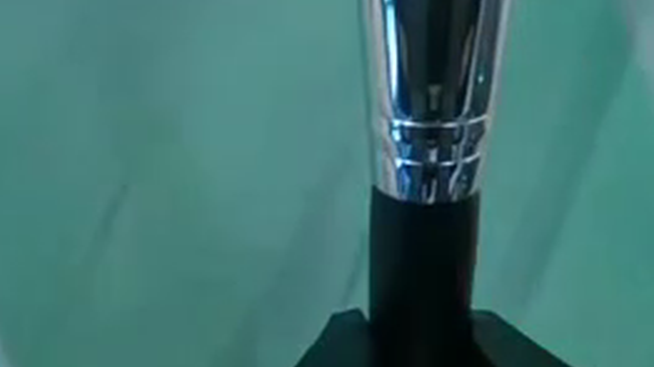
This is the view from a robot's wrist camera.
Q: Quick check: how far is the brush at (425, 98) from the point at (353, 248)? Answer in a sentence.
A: The estimated distance from the point at (353, 248) to the brush at (425, 98) is 11.6 cm.
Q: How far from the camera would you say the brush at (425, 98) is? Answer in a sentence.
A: Seen from the camera, the brush at (425, 98) lies at a depth of 7.4 cm.
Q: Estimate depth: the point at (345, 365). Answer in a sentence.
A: The distance from the camera to the point at (345, 365) is 8.5 cm.
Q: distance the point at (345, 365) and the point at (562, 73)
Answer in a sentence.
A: The direct distance between the point at (345, 365) and the point at (562, 73) works out to 14.0 cm.
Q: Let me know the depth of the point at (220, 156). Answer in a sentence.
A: Looking through the camera, the point at (220, 156) is about 18.0 cm away.
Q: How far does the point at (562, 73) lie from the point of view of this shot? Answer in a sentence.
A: From the look of it, the point at (562, 73) is 20.4 cm from the camera.
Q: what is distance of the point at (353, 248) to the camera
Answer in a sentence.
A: The camera is separated from the point at (353, 248) by 18.8 cm.
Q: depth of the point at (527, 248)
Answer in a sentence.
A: From where the picture was taken, the point at (527, 248) is about 20.0 cm away.
